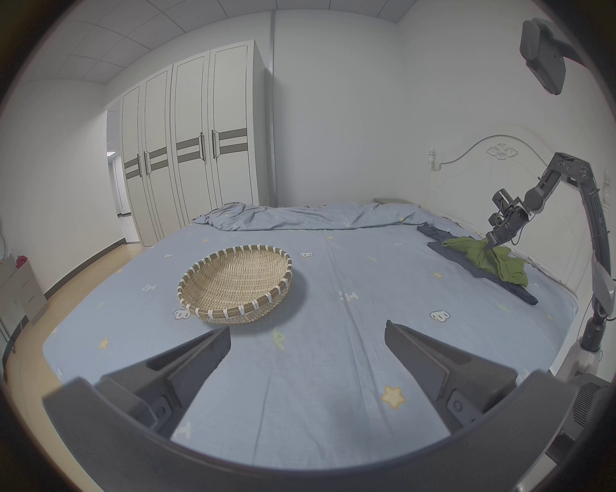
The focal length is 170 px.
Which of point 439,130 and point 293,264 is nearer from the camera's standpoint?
point 293,264

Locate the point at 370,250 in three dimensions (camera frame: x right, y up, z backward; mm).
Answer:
(248, -15, -630)

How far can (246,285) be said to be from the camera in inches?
17.25

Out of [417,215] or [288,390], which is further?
[417,215]

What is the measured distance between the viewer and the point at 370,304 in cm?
36.6

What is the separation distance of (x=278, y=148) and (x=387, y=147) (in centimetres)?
121.9

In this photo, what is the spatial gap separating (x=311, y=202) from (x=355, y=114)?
3.620 ft

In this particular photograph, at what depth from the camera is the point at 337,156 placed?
5.443 ft

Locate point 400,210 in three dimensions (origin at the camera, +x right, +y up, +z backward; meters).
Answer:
(0.597, 0.227, -0.974)

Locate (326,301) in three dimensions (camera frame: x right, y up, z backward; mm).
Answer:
(44, -132, -381)

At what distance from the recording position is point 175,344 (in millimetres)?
245

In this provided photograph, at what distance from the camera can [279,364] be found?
240 millimetres

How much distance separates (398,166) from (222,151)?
1871mm

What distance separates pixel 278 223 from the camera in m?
0.86

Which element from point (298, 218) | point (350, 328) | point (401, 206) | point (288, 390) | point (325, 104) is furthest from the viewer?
point (325, 104)

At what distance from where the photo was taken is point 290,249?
64.4 centimetres

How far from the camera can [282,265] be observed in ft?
1.44

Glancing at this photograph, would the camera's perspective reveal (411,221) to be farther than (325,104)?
No

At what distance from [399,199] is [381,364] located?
78.85 inches

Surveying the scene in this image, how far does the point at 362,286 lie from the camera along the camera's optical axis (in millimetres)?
429

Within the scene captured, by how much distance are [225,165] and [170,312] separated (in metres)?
1.25

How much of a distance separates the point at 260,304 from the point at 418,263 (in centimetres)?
53.9

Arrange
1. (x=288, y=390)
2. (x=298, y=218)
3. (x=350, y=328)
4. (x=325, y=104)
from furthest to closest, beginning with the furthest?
(x=325, y=104) → (x=298, y=218) → (x=350, y=328) → (x=288, y=390)
